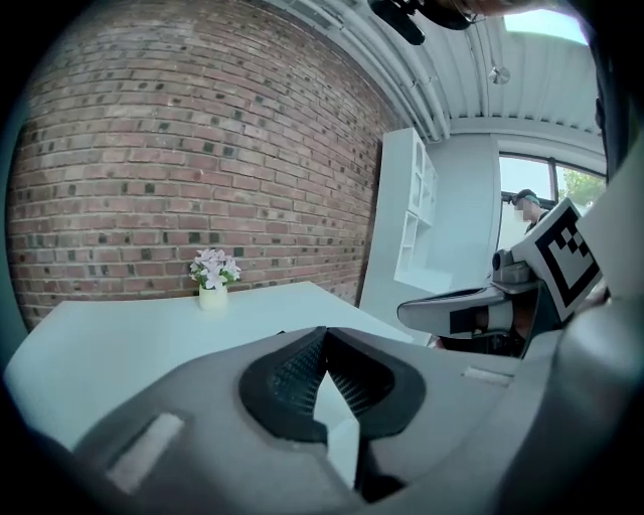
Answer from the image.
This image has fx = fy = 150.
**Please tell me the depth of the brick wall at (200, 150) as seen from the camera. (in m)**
Estimated at 0.399 m.

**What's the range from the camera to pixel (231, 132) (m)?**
Pixel (231, 132) sits about 0.448 m away.

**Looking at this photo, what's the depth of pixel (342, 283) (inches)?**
It's about 43.9 in away.

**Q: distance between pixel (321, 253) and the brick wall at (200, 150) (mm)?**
Approximately 773 mm.

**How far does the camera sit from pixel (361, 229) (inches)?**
44.7 in.

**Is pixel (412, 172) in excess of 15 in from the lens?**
yes

